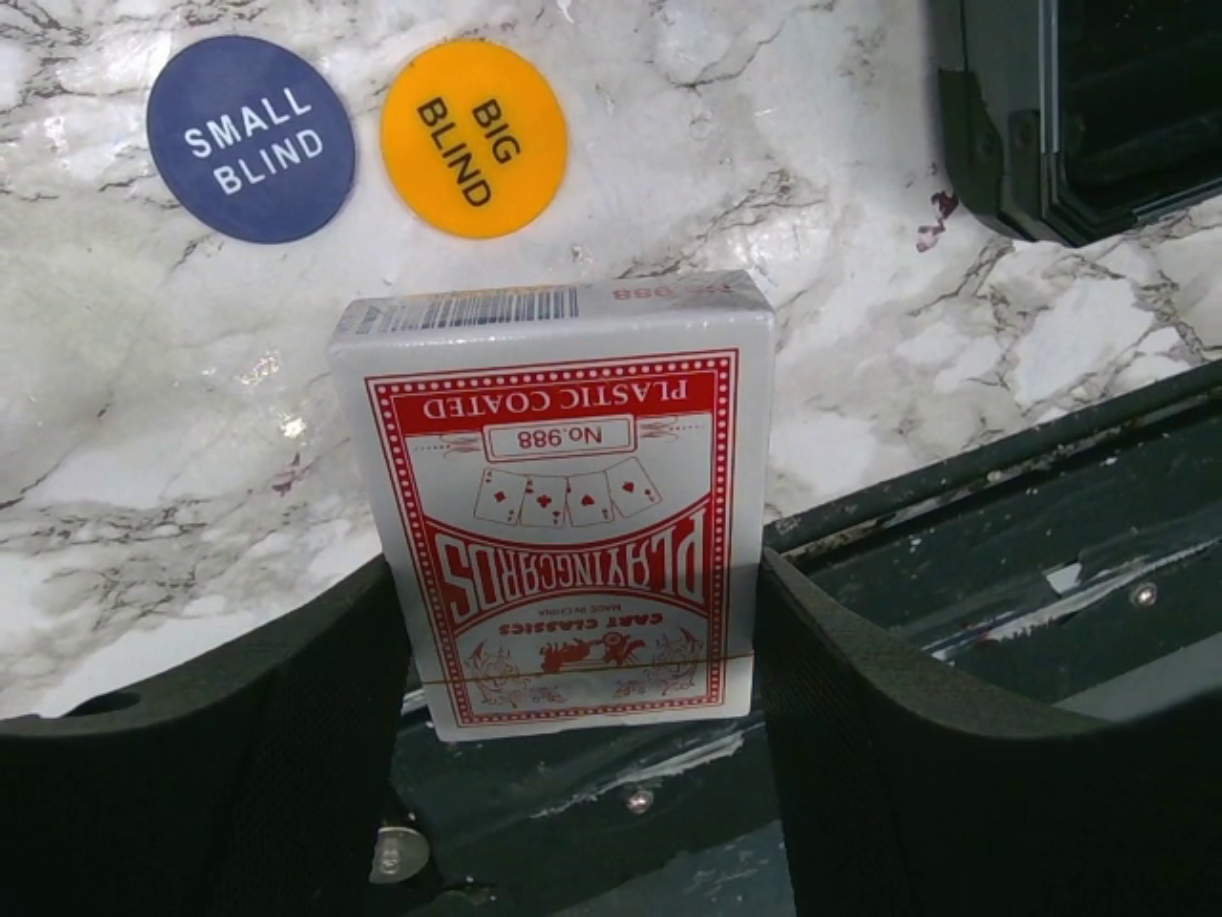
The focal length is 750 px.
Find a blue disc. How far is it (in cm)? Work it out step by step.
Position in the image: (252, 144)
Edge pixels: (184, 205), (317, 73)
Span in the image = √((317 − 184)² + (205 − 73)²) = 187 px
Actual span ≈ 4.7 cm
Depth = focal length × actual span / span in the image = 750 × 4.7 / 187 = 18.9 cm
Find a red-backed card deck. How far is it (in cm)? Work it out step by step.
Position in the image: (562, 440)
Edge pixels: (377, 523), (761, 491)
Span in the image = √((761 − 377)² + (523 − 491)²) = 385 px
Actual span ≈ 6.3 cm
Depth = focal length × actual span / span in the image = 750 × 6.3 / 385 = 12.3 cm
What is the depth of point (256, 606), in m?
0.24
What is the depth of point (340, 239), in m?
0.20
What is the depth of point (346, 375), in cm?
10.8
